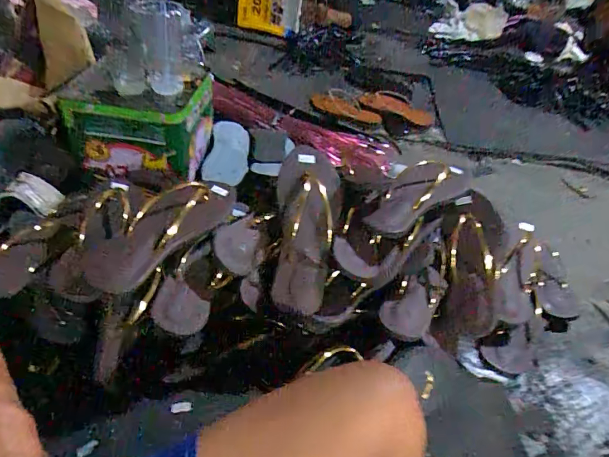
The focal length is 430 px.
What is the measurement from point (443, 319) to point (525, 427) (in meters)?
0.189

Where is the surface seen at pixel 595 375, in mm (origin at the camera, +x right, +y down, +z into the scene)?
(477, 241, 699)

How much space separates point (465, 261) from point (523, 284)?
167 millimetres

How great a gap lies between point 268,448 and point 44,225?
454 millimetres

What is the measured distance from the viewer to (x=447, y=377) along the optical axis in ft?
2.054

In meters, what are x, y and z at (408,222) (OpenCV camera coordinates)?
(0.158, -0.010, 0.650)

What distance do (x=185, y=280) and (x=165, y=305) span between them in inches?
1.73

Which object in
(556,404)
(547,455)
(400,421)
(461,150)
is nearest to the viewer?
(400,421)

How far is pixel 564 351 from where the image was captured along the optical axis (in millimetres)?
730

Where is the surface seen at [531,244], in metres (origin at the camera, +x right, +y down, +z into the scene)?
(0.409, 0.029, 0.770)

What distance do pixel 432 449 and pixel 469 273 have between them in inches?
10.43

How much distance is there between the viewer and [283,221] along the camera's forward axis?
0.626 metres

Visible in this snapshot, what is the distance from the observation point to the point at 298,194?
63.6 cm

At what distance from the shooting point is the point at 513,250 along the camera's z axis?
0.762 meters

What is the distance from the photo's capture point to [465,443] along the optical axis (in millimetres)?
582

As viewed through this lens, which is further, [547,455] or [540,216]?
[540,216]

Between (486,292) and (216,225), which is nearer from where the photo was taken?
(216,225)

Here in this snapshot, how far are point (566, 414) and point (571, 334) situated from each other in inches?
6.65

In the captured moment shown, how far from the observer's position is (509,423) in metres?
0.621

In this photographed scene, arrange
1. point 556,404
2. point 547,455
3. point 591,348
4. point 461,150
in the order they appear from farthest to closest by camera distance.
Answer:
point 461,150
point 591,348
point 556,404
point 547,455

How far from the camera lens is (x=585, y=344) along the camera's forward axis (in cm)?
75.3

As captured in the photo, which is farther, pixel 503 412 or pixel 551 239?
pixel 551 239

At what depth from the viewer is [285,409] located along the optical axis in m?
0.402
